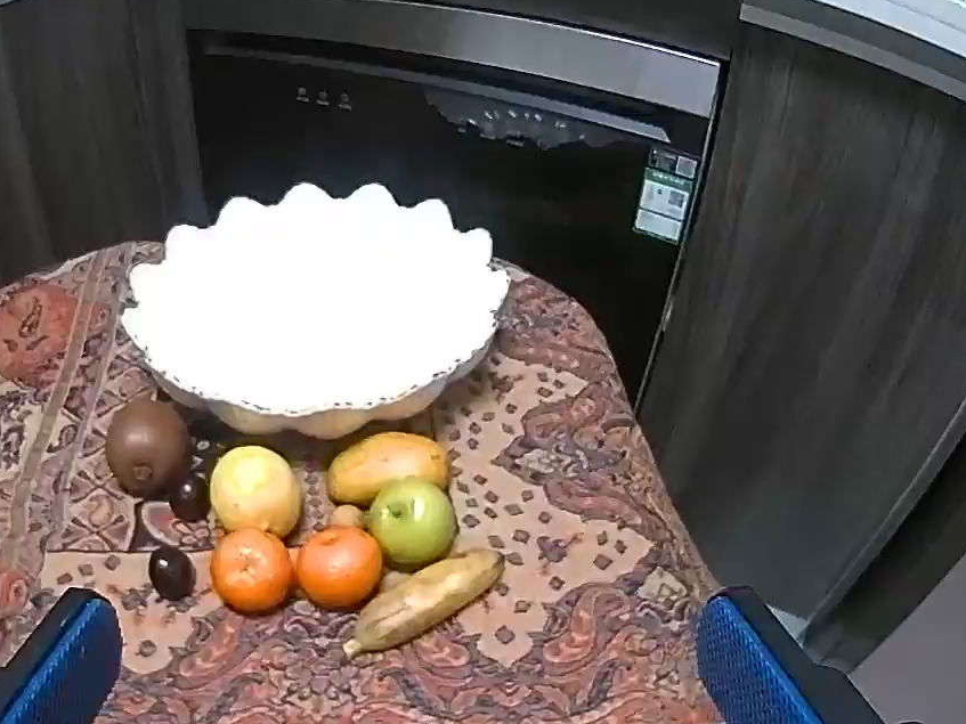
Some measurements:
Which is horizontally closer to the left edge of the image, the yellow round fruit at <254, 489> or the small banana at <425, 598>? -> the yellow round fruit
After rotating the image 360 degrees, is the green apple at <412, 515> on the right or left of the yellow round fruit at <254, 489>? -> right
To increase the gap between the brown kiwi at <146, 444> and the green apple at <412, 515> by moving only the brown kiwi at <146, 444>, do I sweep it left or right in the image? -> left
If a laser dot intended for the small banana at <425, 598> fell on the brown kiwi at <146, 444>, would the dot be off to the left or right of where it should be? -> left
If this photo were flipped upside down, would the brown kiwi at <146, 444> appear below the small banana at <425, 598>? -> yes
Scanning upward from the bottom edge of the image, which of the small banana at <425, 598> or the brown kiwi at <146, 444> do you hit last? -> the brown kiwi
